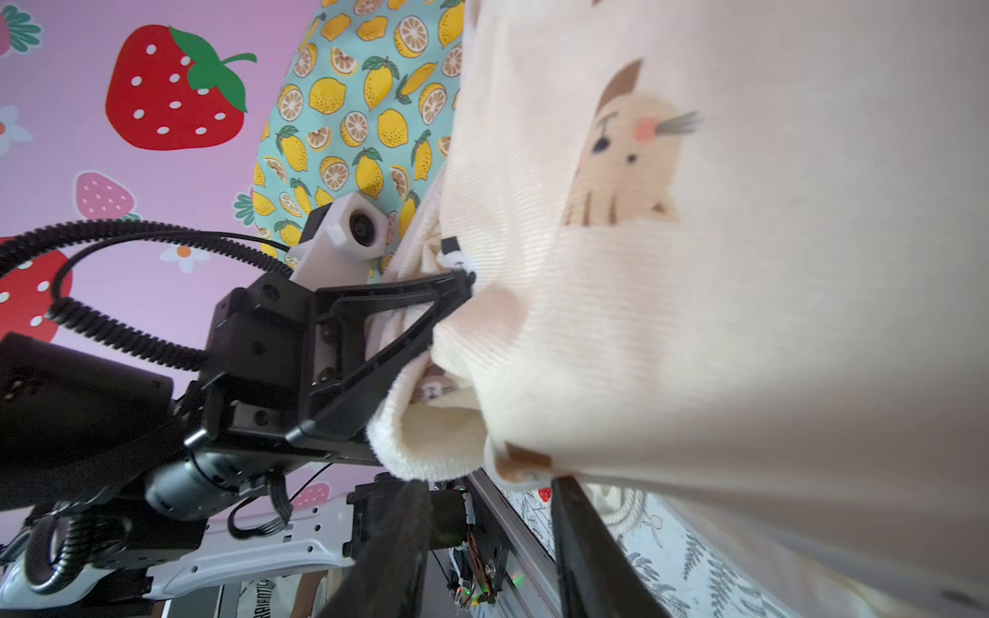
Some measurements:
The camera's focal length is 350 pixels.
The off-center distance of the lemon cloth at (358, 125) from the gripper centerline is 0.11 m left.
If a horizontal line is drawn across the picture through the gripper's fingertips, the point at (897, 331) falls above it.
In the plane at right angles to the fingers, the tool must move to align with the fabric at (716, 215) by 0.04 m right and 0.07 m up.
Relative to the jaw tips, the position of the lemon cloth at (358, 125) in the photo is higher.
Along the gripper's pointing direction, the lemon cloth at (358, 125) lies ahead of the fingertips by 0.26 m.
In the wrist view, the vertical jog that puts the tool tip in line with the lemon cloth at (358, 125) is 0.08 m up.
